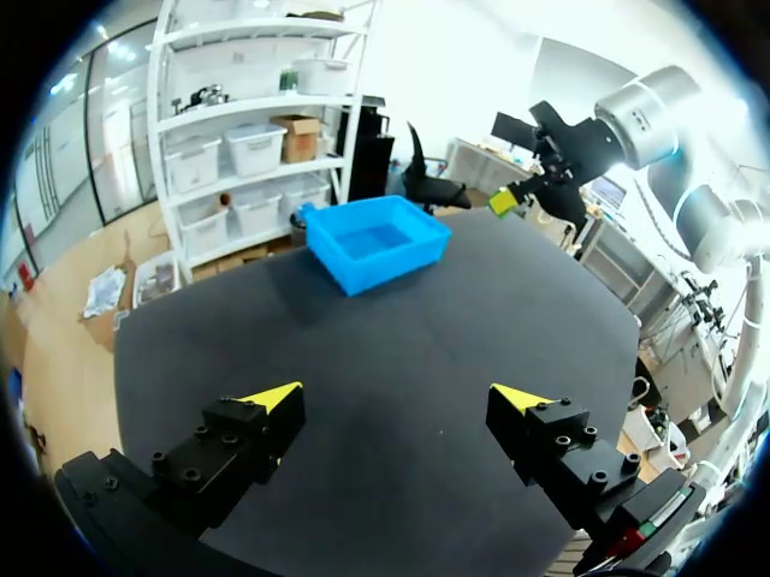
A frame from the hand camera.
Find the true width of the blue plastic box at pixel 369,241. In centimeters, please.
25.0 cm
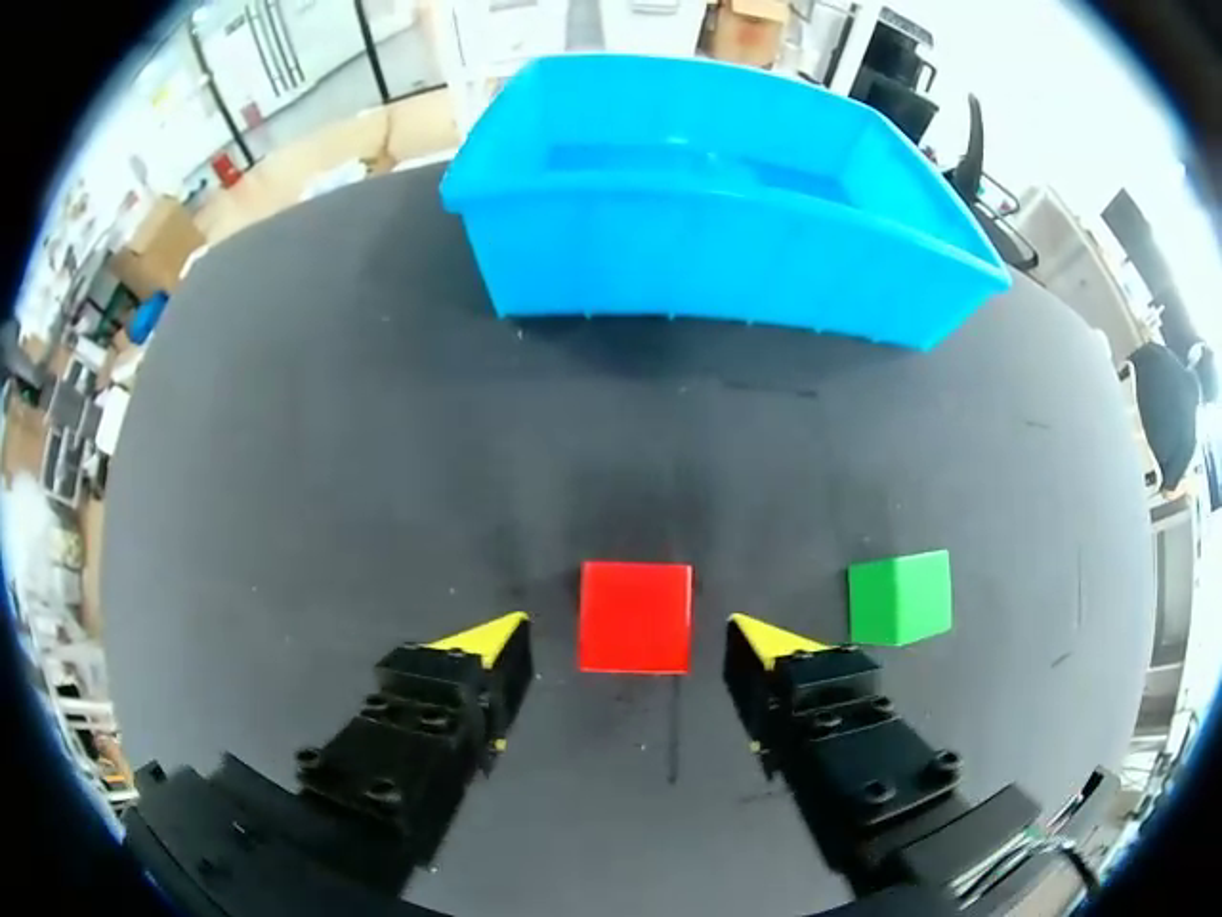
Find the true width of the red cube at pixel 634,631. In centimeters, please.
2.9 cm
